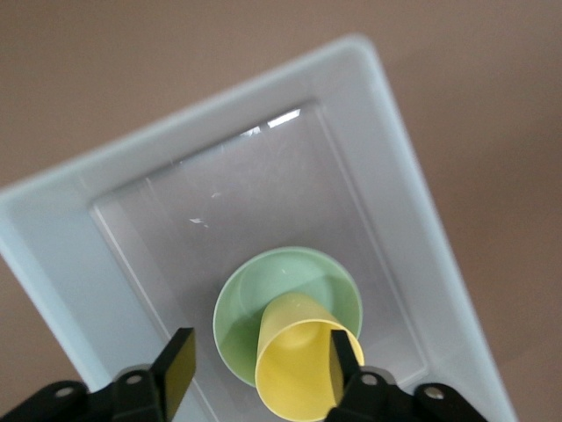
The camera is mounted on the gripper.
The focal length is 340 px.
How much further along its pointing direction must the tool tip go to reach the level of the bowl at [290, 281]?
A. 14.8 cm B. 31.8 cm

A.

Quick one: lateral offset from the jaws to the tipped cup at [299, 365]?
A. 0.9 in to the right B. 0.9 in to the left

A.

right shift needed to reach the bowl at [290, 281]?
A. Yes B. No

A.

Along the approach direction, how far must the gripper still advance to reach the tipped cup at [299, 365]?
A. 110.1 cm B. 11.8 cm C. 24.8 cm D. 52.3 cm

B.

